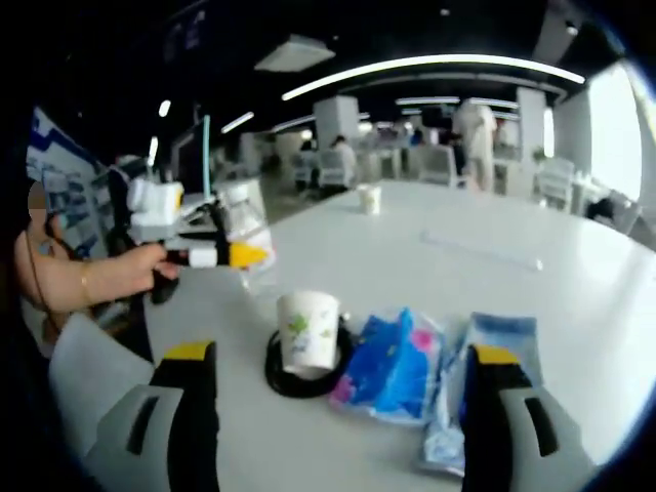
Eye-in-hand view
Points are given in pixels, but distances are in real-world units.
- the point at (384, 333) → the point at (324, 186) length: 308.7 centimeters
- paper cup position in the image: (308, 331)
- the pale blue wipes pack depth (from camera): 14.3 centimeters
